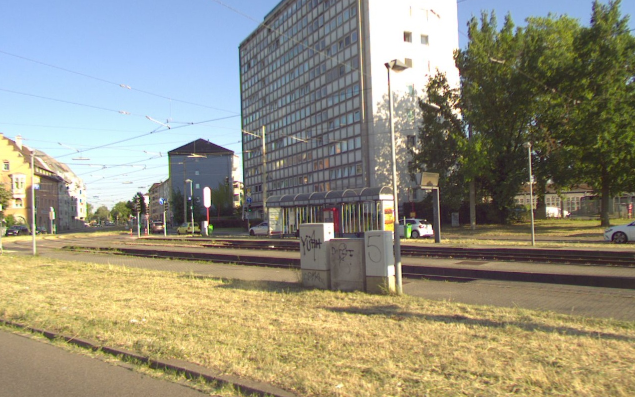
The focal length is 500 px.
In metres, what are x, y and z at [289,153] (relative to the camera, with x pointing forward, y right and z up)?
(71.31, -3.91, 6.24)

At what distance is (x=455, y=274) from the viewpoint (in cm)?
1405

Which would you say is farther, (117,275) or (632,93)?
(632,93)

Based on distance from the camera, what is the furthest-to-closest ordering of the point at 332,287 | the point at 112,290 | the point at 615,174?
the point at 615,174 > the point at 112,290 > the point at 332,287

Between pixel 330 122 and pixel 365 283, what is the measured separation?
172ft

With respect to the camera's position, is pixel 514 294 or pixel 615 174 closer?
pixel 514 294

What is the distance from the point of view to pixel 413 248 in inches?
938

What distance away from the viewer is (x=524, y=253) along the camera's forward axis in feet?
66.7

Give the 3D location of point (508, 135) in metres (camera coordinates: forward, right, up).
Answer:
(40.98, 15.75, 5.01)

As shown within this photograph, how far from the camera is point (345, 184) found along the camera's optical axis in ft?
192

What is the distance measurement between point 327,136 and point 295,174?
9.99 meters

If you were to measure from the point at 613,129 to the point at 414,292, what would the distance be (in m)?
24.9

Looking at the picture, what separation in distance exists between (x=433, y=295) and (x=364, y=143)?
4608 cm

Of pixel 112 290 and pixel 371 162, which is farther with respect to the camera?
pixel 371 162

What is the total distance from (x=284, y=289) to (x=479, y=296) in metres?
4.16

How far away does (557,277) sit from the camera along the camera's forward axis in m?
12.2

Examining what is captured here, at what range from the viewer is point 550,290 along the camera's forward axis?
35.3ft

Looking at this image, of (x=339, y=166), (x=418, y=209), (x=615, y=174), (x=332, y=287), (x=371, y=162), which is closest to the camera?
(x=332, y=287)

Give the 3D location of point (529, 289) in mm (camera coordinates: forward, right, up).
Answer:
(11082, 4759, -1978)

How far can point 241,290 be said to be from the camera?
10.8m

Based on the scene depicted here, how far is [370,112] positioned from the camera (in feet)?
179

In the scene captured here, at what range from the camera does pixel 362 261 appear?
997 centimetres

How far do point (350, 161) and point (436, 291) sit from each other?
47.6m
